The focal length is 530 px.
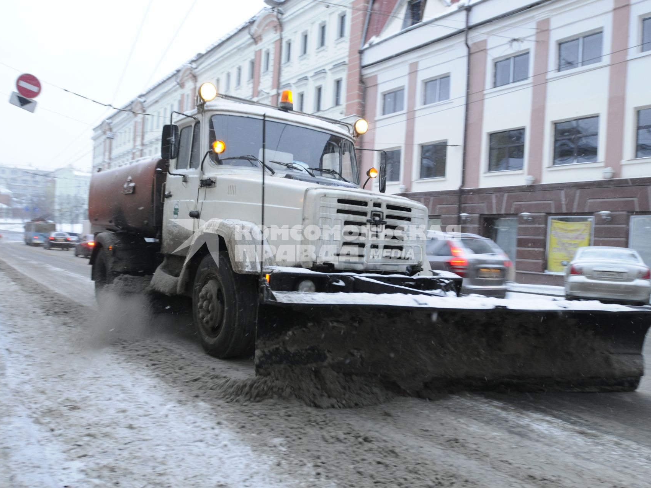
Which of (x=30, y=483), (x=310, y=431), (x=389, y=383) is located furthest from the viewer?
(x=389, y=383)

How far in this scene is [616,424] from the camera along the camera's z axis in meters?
3.66

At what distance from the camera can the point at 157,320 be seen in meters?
6.61

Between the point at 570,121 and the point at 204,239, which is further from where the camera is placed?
the point at 570,121

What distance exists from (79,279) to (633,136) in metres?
15.8

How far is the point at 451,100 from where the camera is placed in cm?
2110

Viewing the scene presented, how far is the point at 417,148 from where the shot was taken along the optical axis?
22.6 m

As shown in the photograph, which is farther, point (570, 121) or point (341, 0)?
point (341, 0)

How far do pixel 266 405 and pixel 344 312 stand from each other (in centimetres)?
83

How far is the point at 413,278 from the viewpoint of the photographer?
499cm

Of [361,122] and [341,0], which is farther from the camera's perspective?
[341,0]

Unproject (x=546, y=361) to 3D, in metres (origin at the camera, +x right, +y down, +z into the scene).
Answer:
(1.76, 0.94, 4.29)

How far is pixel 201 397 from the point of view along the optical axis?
3790 mm

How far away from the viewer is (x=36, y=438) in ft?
9.65

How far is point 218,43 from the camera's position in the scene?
3632 cm

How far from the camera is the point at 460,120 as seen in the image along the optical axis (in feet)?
68.2

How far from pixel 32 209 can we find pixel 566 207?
73.9 meters

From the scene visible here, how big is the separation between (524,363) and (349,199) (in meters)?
1.97

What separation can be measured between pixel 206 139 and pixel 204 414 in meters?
3.15

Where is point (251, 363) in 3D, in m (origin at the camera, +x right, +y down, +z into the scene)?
(-0.67, 1.08, 4.80)

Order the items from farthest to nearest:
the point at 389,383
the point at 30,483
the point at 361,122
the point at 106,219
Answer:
1. the point at 106,219
2. the point at 361,122
3. the point at 389,383
4. the point at 30,483

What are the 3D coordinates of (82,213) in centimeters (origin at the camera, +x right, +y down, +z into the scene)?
(-2984, -371, 6461)

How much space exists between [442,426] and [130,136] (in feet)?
156
